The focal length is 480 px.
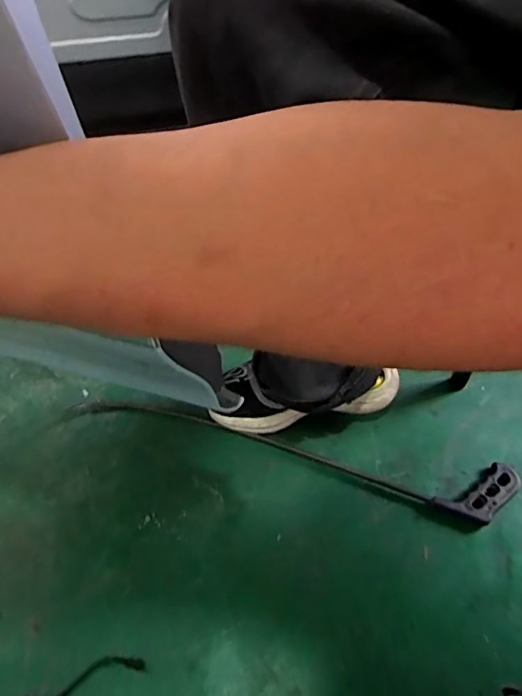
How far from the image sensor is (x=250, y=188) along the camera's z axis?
14.5 cm

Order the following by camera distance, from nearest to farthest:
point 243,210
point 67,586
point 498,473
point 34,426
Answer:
point 243,210, point 67,586, point 498,473, point 34,426

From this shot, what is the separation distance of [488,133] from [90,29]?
0.77m

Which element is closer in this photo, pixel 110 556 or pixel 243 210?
pixel 243 210

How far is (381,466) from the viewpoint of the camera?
69.5 centimetres

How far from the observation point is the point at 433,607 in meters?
0.60

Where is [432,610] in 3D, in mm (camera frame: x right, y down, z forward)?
(212, 325, 600)

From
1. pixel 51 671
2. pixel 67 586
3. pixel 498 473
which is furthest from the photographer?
pixel 498 473

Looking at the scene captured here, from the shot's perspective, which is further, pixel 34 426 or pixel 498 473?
pixel 34 426

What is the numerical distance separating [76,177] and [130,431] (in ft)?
2.04

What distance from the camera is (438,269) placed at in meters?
0.14

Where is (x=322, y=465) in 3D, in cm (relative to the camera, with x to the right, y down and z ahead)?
(8.8, 16.6, 69.0)

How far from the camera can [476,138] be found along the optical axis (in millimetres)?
150

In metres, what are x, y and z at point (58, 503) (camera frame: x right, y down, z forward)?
(-0.275, 0.211, 0.669)

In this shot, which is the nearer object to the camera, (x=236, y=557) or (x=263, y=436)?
(x=236, y=557)

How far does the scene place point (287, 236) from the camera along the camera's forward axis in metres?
0.14

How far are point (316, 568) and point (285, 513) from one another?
7.7 cm

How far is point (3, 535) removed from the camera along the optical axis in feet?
2.10

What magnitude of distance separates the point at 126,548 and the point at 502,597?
0.47 metres

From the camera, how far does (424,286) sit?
0.470 feet

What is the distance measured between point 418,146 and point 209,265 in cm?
7.3

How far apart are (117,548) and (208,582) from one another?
0.413ft

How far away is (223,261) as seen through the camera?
0.15 m
